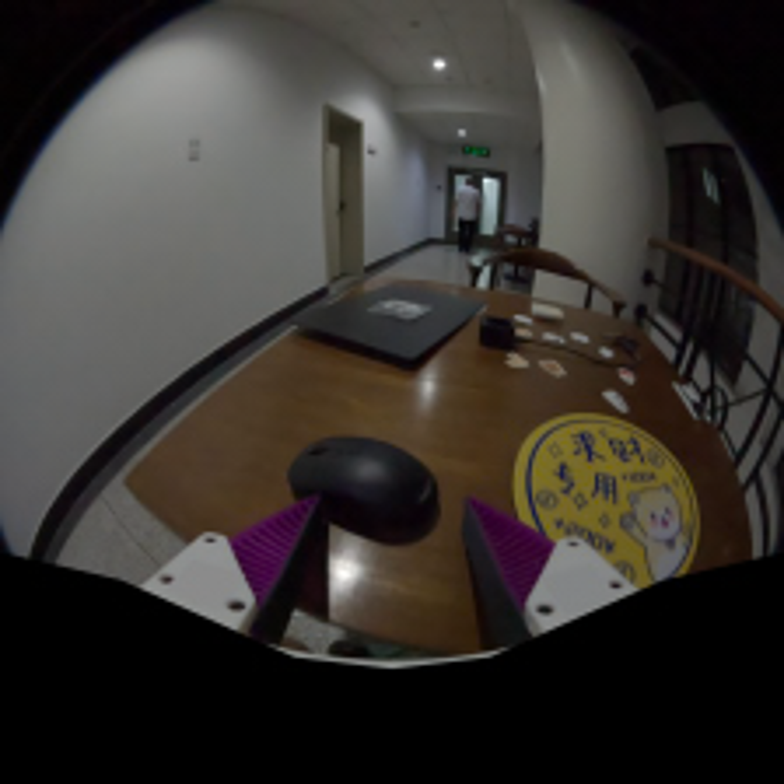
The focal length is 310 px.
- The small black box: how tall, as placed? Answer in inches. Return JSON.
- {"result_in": 1.3}
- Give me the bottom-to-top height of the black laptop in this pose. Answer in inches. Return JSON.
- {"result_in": 0.7}
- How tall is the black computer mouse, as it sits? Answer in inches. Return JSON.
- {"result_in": 1.7}
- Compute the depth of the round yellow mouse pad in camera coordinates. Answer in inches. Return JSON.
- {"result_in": 8.4}
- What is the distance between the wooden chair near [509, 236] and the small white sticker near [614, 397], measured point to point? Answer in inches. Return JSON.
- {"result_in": 184.2}
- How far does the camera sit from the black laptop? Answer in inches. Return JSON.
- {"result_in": 18.2}
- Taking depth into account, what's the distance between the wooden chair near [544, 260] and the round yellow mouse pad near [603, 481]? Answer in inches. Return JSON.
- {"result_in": 49.3}
